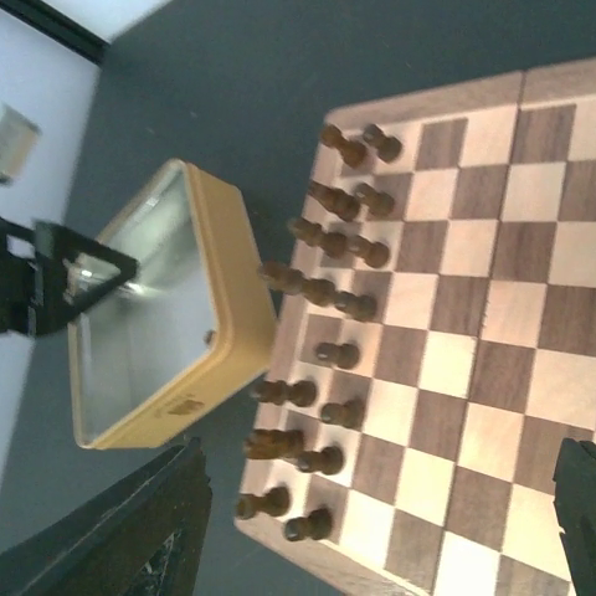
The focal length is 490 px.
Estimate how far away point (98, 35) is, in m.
0.73
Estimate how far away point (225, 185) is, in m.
0.41
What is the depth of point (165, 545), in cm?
8.0
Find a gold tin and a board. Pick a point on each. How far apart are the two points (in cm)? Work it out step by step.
Gold tin: at (163, 323), depth ≈ 45.0 cm
Board: at (509, 323), depth ≈ 23.2 cm
Gap in the image plane ≈ 25.8 cm
Depth gap = 45.0 - 23.2 = 21.8 cm
Distance = √(gap in the image plane² + depth gap²) = √(25.8² + 21.8²) = 33.8 cm
